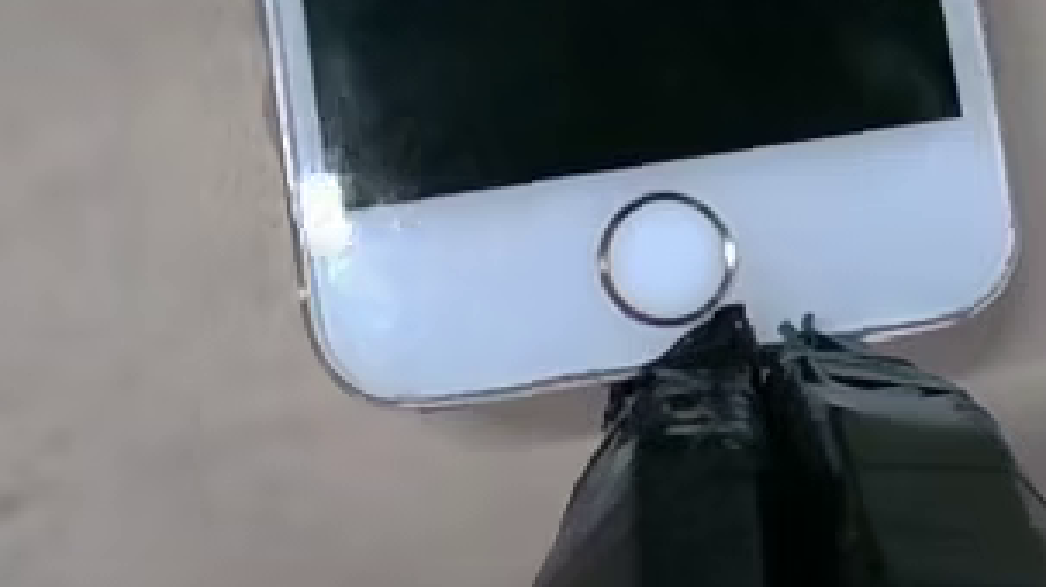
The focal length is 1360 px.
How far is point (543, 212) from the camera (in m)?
0.117
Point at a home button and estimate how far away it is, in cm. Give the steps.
Position in the image: (664, 253)
Edges: (619, 309), (712, 216)
Size in the image = sqrt((712 - 619)**2 + (309 - 216)**2) = 132 px
Real size ~ 1.1 cm
Distance from the camera = focal length * real size / size in the image = 1360 * 1.1 / 132 = 11.3 cm
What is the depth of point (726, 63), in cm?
11.8
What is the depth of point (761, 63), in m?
0.118
